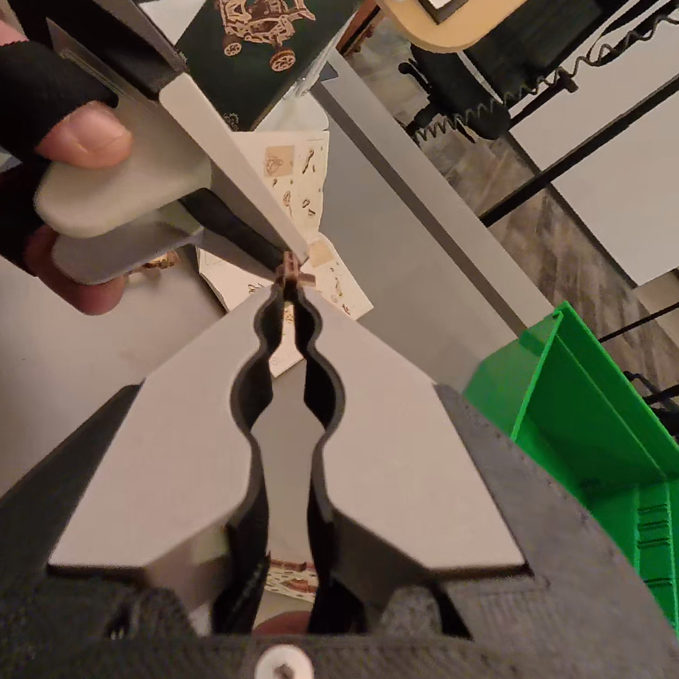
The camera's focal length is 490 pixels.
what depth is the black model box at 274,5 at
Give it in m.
Roughly 0.383 meters.
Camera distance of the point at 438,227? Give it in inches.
Somewhere near 26.4 inches.
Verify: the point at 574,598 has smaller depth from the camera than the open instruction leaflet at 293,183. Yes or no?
yes
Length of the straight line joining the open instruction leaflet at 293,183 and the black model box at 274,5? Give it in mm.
My estimate is 137 millimeters.
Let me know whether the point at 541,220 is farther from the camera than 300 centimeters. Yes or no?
yes
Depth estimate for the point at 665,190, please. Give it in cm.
Close to 421.3 centimeters.
